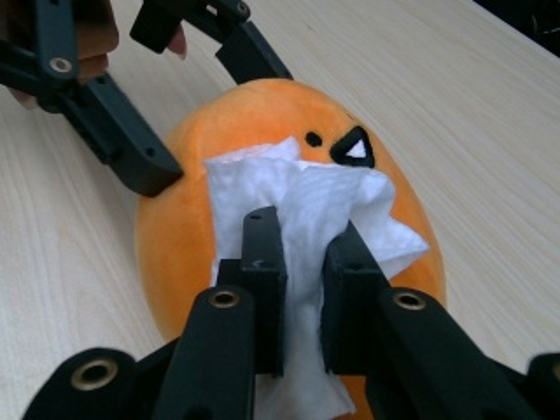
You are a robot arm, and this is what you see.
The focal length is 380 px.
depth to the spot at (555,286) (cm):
25.4
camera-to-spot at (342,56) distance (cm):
36.4
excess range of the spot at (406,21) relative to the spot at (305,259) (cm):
34.4
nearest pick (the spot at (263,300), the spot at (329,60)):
spot at (263,300)
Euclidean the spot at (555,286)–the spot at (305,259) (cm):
24.1
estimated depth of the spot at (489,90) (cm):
37.8
